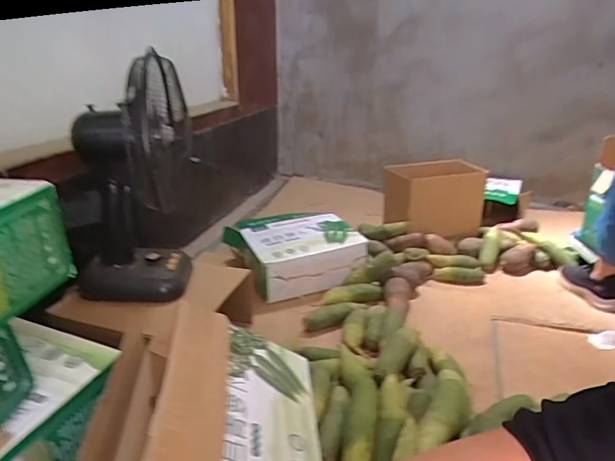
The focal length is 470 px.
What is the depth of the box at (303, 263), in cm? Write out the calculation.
Edges: (246, 264), (364, 236)
Physical size: about 40.4 cm
Size in pixels = sqrt((364 - 246)^2 + (264 - 236)^2) = 121 px
Depth = focal length * physical size / size in pixels = 470 * 40.4 / 121 = 156.9 cm
